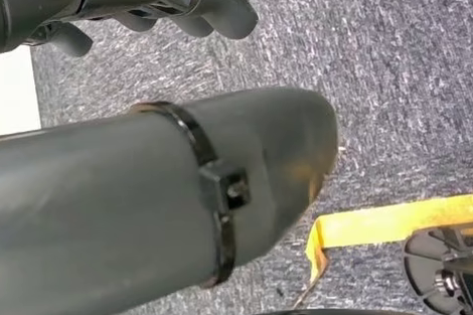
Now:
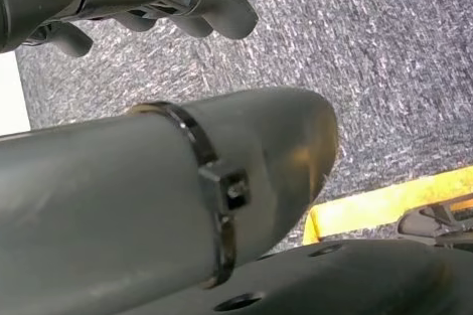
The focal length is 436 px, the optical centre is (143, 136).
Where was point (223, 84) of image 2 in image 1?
[238, 84]
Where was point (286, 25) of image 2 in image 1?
[308, 30]
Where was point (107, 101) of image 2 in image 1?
[117, 92]
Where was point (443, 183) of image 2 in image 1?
[456, 206]
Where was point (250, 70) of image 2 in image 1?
[266, 73]
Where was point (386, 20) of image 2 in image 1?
[413, 34]
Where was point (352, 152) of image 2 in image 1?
[365, 165]
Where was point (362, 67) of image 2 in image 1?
[383, 80]
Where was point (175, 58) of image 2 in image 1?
[190, 54]
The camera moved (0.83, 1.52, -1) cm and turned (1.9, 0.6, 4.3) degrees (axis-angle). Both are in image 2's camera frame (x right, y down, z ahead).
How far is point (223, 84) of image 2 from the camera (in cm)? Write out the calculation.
Match in image 1: (238, 84)
Lens distortion: small
With the camera's turn undone = (238, 84) rotated by (-1.9, -0.6, -4.3) degrees = (229, 92)
Disparity in y = 92 - 84 = 8 px, too small to triangulate
Depth: about 75.3 cm
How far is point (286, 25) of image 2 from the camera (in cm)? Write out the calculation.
Match in image 1: (308, 30)
Lens distortion: small
With the camera's turn undone = (308, 30) rotated by (-1.9, -0.6, -4.3) degrees = (294, 34)
Disparity in y = 34 - 25 = 9 px, too small to triangulate
Depth: about 66.7 cm
